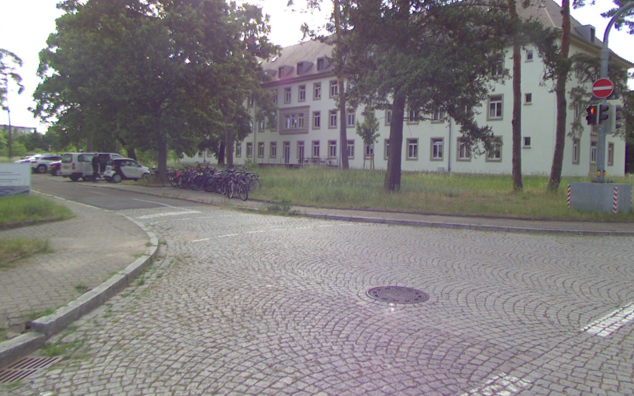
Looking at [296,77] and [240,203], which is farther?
[296,77]

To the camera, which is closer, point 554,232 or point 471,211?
point 554,232

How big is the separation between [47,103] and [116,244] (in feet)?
144

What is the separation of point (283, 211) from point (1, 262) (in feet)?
29.5

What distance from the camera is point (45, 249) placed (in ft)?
25.1

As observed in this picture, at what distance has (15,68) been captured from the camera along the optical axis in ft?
245

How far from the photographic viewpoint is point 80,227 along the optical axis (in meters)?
10.8

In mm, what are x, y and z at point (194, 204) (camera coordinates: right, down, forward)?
(-4217, 200, 16936)

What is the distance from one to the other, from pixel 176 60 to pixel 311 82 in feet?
116

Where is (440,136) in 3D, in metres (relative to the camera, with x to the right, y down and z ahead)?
(11.85, -5.68, 46.95)

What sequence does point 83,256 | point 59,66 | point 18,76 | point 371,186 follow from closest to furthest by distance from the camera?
point 83,256 → point 371,186 → point 59,66 → point 18,76

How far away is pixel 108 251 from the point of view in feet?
26.2

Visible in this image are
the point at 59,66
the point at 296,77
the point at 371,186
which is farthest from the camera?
the point at 296,77

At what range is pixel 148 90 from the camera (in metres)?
27.2

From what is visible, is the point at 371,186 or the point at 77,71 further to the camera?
the point at 77,71

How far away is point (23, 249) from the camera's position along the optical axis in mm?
7242

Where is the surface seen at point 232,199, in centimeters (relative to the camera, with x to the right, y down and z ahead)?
(-322, 6, 1877)

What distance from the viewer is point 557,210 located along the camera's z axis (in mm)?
14854

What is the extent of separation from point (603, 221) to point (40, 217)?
1493cm

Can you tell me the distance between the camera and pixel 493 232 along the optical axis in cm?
1162

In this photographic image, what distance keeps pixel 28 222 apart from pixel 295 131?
52.3 metres

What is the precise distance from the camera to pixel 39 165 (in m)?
43.8

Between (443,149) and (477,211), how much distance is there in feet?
108
